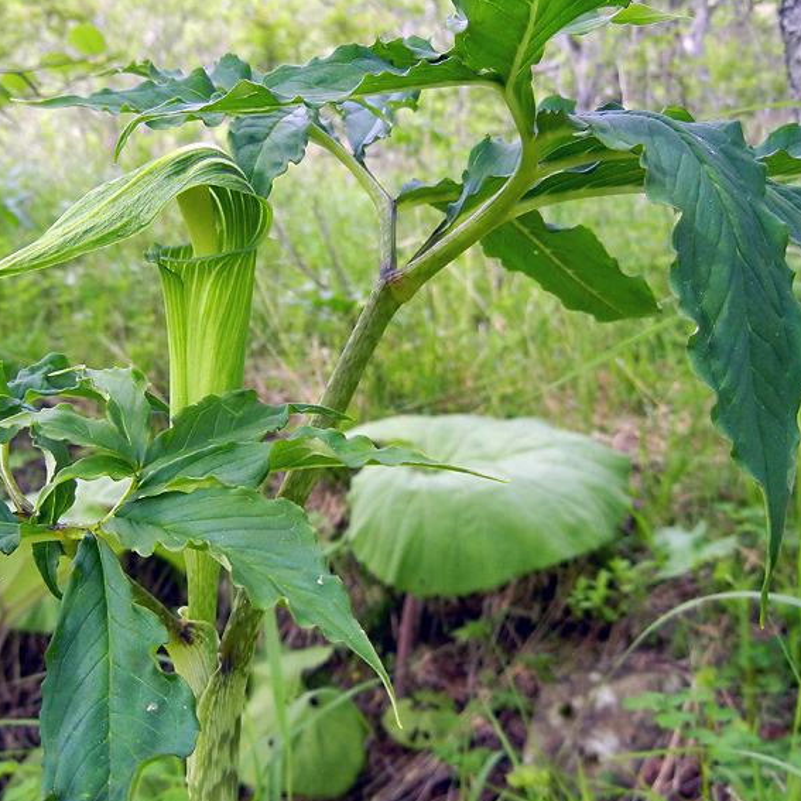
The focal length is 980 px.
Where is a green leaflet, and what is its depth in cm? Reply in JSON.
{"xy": [729, 288], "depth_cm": 31.1}
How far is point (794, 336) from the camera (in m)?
0.311
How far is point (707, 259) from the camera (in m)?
0.313
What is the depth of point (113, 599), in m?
0.336
